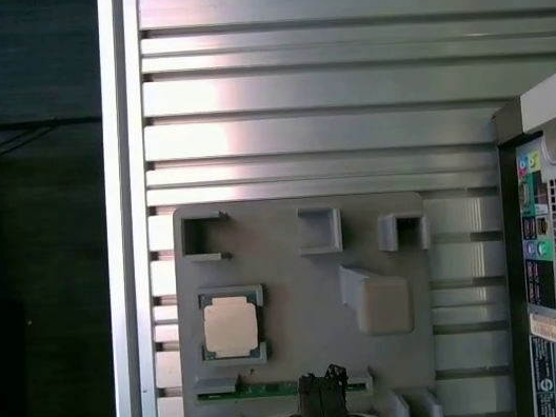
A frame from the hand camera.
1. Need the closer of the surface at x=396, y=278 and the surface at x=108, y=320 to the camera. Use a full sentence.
In the comparison between the surface at x=396, y=278 and the surface at x=108, y=320, the closer to the camera is the surface at x=396, y=278.
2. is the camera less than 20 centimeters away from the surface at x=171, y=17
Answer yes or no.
No
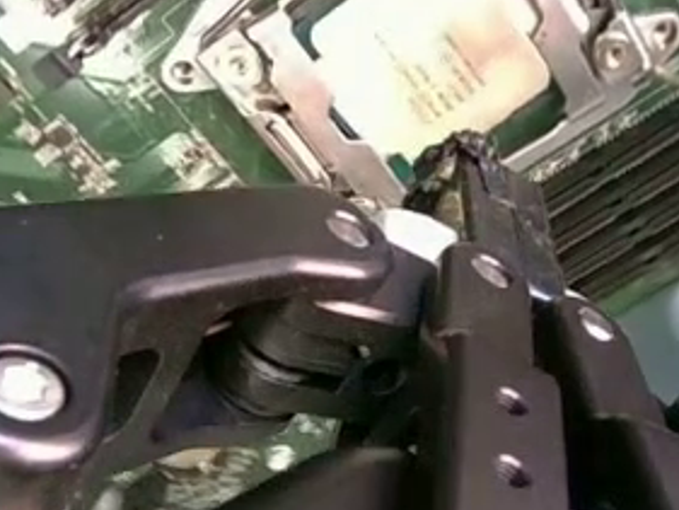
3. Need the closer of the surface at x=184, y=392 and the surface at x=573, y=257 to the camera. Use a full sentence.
In the comparison between the surface at x=184, y=392 and the surface at x=573, y=257, the closer to the camera is the surface at x=184, y=392.
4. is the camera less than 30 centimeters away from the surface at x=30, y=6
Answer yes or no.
Yes
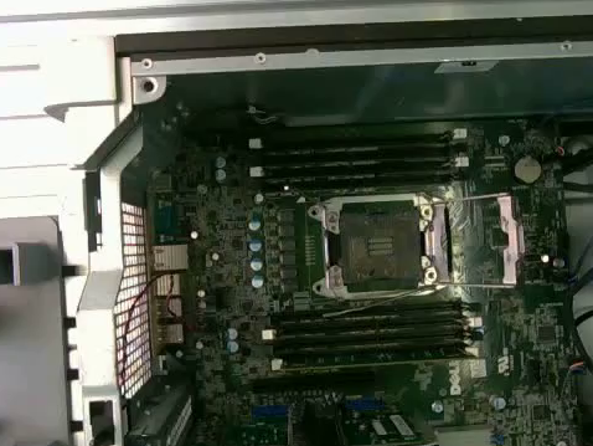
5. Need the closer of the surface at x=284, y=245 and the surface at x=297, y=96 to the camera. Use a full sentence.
In the comparison between the surface at x=284, y=245 and the surface at x=297, y=96, the closer to the camera is the surface at x=297, y=96.
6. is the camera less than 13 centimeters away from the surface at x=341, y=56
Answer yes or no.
No
